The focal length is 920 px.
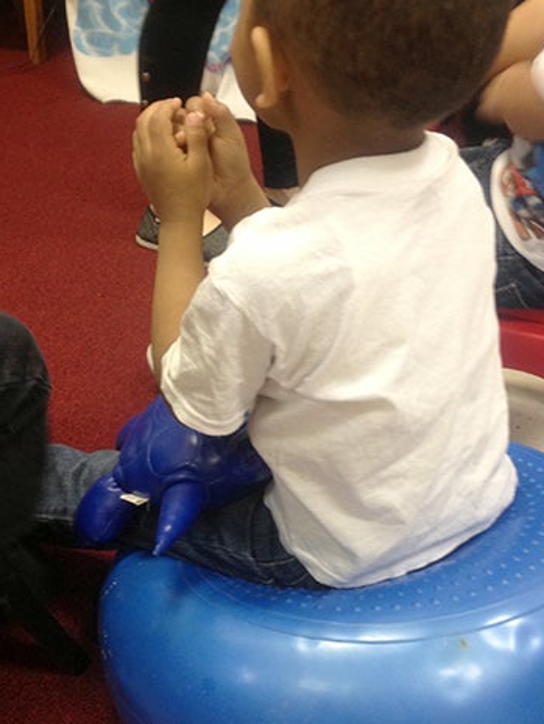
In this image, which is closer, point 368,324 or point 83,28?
point 368,324

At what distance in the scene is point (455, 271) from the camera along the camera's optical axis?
2.24ft

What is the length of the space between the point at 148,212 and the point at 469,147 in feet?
2.41

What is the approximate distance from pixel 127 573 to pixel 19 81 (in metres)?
2.15

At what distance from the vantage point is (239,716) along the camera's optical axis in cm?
72

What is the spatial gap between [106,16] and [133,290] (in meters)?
1.31

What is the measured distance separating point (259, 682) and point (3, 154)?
176cm

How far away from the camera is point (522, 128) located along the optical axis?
102 cm

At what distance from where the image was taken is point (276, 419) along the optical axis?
28.4 inches

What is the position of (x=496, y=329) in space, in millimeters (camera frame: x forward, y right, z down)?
(770, 187, -27)

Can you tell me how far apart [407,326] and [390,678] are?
0.91ft

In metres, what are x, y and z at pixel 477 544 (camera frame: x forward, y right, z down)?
(0.80, 0.18, 0.16)

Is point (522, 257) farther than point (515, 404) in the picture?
No

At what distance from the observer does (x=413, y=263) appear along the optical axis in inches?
25.7

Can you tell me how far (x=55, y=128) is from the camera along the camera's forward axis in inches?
93.4

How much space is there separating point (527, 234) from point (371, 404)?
509 millimetres

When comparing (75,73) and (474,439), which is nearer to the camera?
(474,439)

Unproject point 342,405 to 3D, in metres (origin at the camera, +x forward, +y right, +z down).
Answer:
(0.67, 0.05, 0.03)

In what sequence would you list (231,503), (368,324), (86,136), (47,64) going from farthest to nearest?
(47,64)
(86,136)
(231,503)
(368,324)

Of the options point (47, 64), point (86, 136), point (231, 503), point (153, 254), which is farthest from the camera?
point (47, 64)

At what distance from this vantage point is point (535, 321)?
112cm

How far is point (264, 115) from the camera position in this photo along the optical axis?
0.70 meters

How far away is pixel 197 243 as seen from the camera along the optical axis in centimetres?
82
